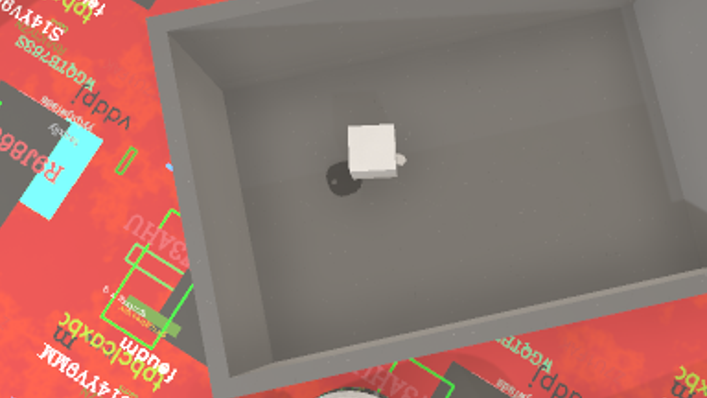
**How far does the block located at column 372, row 152 lie from the point of view of this shot?**
The camera is 0.497 m from the block located at column 372, row 152.

**From the camera's point of view, is point column 254, row 8 or point column 56, row 81 farther away?**
Point column 56, row 81 is further.

**Say whether point column 153, row 144 sits closer to the lens than point column 185, row 72 does. Reply YES or NO.**
NO.

**Estimate how far point column 185, row 72 lies from the block located at column 372, row 152 in the physical scene.**
~0.121 m

**I want to know how far point column 649, row 207 is from the camera.**
Close to 0.509 m.

**depth from camera for point column 258, row 345**
Maybe 0.484 m.

**How far is point column 262, row 80 from where the picture was taken?**
It's roughly 0.536 m from the lens.

